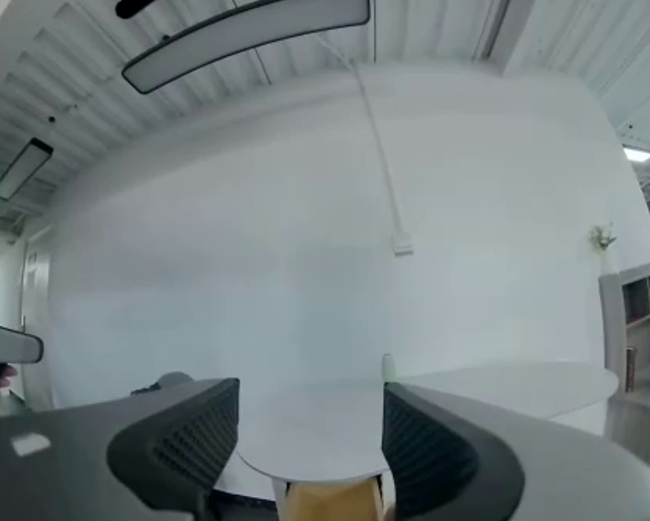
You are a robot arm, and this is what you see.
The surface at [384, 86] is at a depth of 1224 millimeters.
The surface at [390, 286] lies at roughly 999 millimeters from the camera.
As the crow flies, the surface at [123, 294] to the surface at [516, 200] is 2313 millimeters.
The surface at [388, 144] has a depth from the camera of 1136 millimeters.
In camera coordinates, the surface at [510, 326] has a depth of 886 millimeters.
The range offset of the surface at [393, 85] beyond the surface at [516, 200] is 233 millimeters.
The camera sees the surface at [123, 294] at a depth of 1194 millimeters.
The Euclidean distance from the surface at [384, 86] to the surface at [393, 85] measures 60 millimeters.
